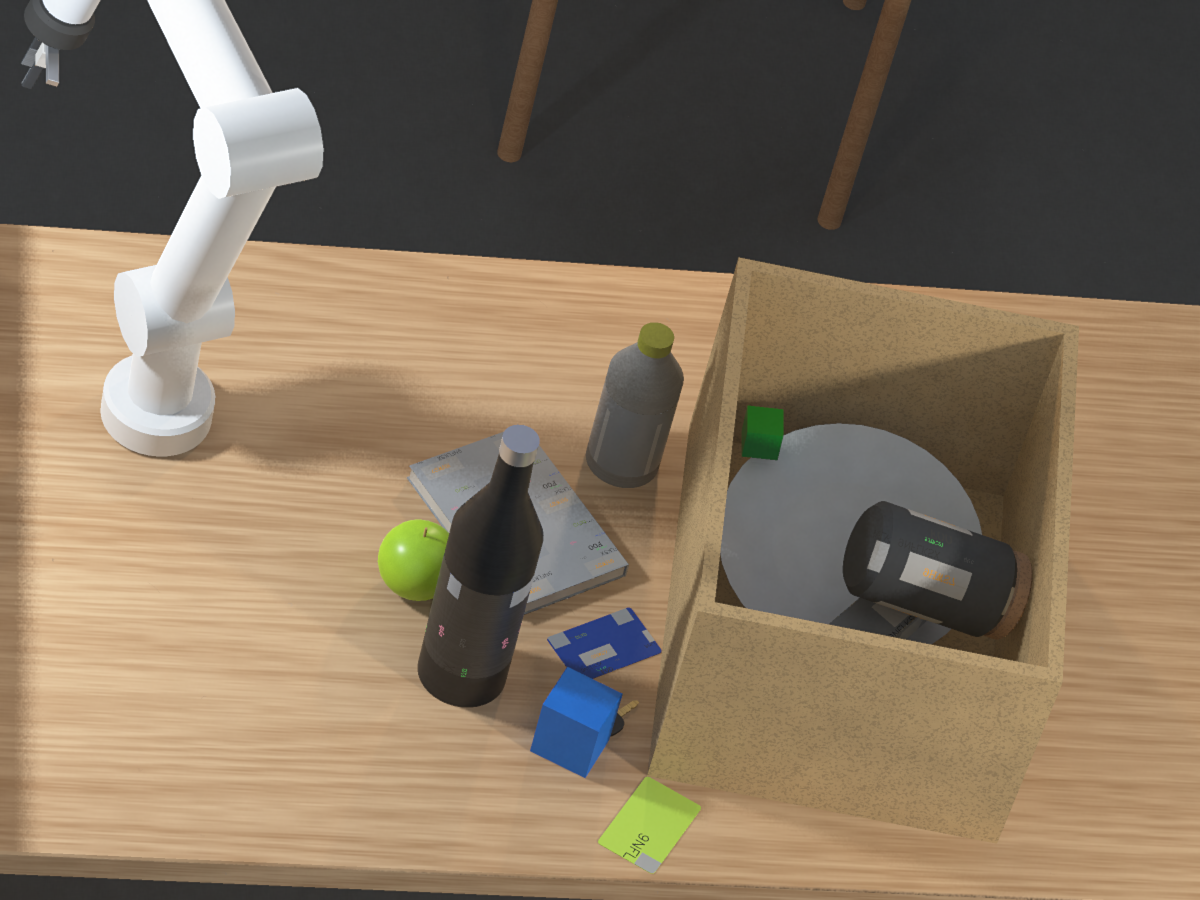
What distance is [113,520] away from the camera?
4.04 meters

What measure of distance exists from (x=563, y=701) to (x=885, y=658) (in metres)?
0.28

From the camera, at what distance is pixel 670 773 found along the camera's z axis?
3955 millimetres

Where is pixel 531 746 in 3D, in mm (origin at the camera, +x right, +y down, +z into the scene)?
(-57, 247, 3950)

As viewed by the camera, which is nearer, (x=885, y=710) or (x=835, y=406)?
(x=885, y=710)

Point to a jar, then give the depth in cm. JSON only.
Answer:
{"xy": [937, 571], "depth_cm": 394.2}

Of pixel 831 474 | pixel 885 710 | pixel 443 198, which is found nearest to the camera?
pixel 885 710

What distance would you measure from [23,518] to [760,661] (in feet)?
2.15

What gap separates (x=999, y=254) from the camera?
18.145 feet

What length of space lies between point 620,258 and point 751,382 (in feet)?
4.16

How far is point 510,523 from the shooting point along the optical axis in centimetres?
382.0

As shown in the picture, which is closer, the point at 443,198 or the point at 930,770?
the point at 930,770

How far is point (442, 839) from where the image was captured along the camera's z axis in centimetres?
387.9

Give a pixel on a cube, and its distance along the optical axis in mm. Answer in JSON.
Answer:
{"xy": [762, 433], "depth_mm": 4079}

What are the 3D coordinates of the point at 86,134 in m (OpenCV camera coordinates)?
(-0.583, -0.358, 5.393)

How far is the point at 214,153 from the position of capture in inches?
147.00

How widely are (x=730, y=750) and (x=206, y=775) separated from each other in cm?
43.2

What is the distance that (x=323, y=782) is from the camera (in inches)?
153.37

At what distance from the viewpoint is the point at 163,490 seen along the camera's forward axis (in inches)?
160.23
